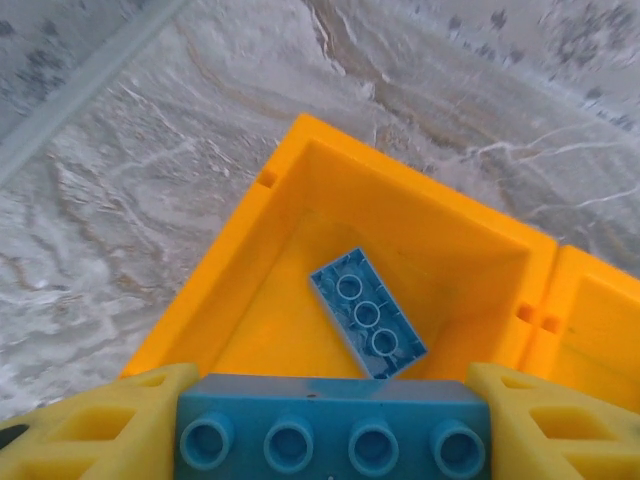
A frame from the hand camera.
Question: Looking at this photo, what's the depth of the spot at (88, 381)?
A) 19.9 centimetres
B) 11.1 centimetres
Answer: A)

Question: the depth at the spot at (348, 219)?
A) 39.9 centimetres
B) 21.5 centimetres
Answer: B)

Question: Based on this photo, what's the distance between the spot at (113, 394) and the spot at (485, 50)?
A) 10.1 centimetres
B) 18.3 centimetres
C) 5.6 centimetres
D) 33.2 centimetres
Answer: D)

